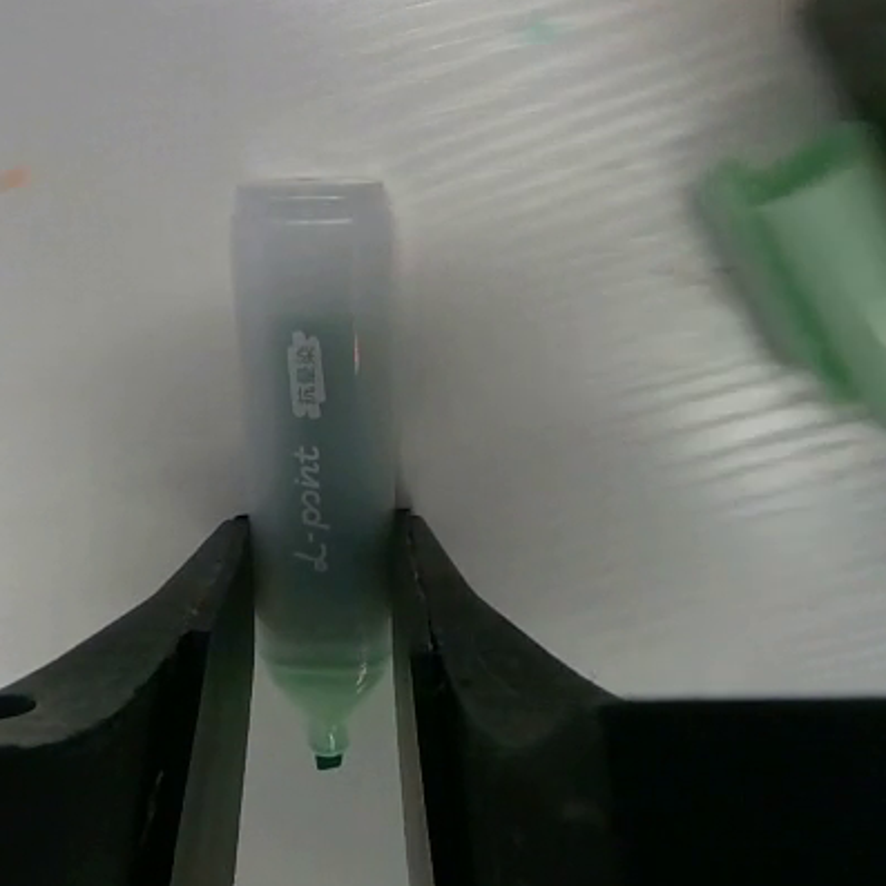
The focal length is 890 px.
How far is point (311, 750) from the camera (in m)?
0.170
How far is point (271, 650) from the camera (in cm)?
14.8
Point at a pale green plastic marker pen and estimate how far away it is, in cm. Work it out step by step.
Location: (311, 239)
Edge pixels: (251, 474), (393, 473)
Apparent size = √((393 − 251)² + (474 − 473)²) = 142 px
True size ≈ 2.3 cm
Depth = focal length × true size ÷ apparent size = 890 × 2.3 ÷ 142 = 14.4 cm
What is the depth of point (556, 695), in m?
0.077
